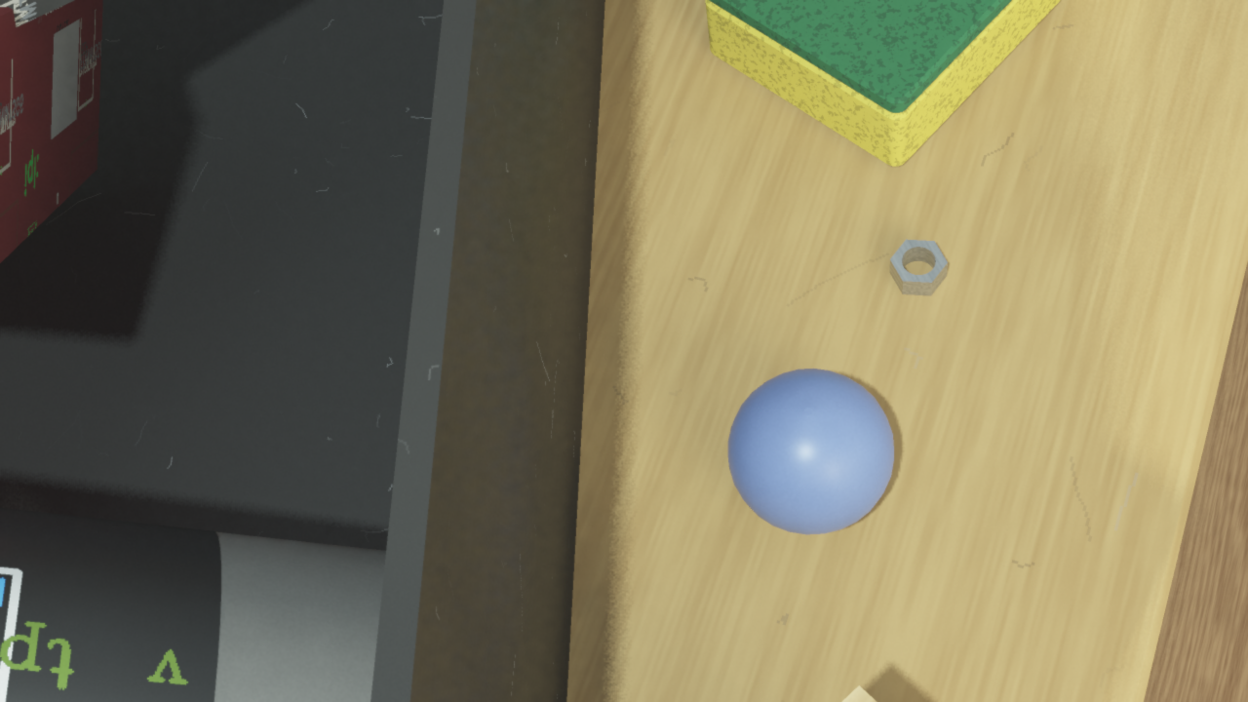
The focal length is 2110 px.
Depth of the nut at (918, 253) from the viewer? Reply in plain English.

The camera is separated from the nut at (918, 253) by 551 millimetres.

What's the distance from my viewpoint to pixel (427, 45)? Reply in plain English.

The picture puts pixel (427, 45) at a depth of 604 millimetres.

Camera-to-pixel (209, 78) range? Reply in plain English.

From the lens, pixel (209, 78) is about 605 millimetres away.

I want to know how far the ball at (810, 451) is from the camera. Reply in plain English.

The ball at (810, 451) is at a depth of 486 millimetres.

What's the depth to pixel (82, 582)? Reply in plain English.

The distance from the camera to pixel (82, 582) comes out to 397 millimetres.

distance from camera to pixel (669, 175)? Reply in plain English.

In this image, the depth of pixel (669, 175) is roughly 576 millimetres.

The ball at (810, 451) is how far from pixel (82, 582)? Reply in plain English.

Measured point to point, pixel (82, 582) and the ball at (810, 451) are 171 millimetres apart.

